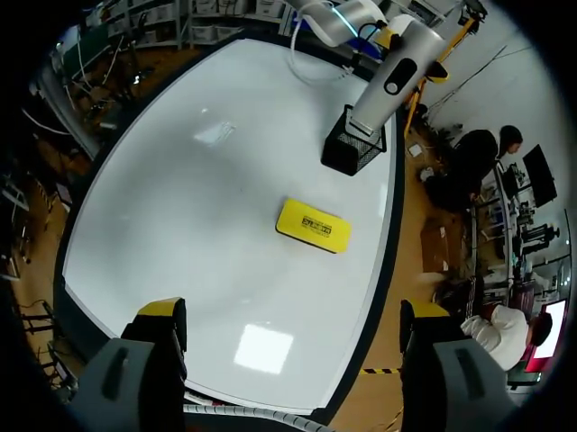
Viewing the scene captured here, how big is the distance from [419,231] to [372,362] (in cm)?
112.4

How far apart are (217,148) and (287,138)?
12.9 cm

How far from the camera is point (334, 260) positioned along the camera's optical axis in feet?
0.962

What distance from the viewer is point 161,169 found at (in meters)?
0.262

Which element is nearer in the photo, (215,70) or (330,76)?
(215,70)

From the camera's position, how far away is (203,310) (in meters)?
0.228

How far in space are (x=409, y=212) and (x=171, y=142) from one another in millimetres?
1643

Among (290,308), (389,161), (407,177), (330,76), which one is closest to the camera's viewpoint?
(290,308)

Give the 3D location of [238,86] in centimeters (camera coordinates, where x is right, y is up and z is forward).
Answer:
(-12.6, 30.8, 34.6)

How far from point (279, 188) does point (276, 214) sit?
0.044m

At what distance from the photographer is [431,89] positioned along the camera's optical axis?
1.412 metres

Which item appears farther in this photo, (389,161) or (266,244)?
(389,161)

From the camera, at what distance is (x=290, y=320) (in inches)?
9.99

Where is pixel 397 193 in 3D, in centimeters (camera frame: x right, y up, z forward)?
(22.4, 5.7, 36.4)

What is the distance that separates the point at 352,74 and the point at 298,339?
72.9cm

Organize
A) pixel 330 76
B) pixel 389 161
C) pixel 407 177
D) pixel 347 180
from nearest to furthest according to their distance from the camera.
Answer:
pixel 347 180 < pixel 389 161 < pixel 330 76 < pixel 407 177

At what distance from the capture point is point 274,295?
25.8 centimetres

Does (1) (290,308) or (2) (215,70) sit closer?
(1) (290,308)

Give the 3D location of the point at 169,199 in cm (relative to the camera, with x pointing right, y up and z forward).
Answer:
(-19.5, 3.3, 25.5)

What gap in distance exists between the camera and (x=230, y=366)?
0.696 feet

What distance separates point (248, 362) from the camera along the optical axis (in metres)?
0.221

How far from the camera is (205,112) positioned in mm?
308

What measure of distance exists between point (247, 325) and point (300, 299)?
0.088m
